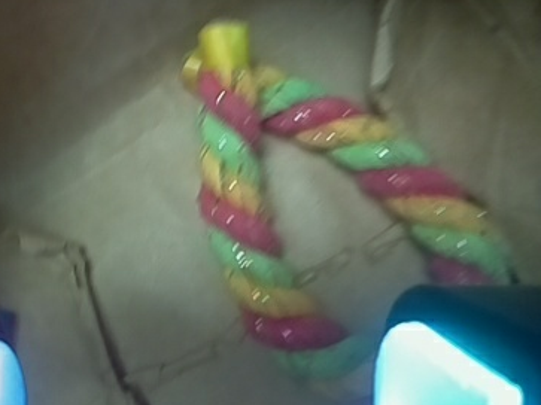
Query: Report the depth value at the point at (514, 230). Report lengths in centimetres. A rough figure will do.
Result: 15 cm
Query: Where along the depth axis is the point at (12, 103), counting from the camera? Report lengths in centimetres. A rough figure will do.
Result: 13 cm
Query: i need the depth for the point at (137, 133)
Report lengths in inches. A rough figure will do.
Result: 6 in
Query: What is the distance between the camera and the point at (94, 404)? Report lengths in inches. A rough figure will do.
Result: 5 in
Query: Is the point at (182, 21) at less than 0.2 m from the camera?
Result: yes
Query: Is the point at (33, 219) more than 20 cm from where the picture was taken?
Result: no
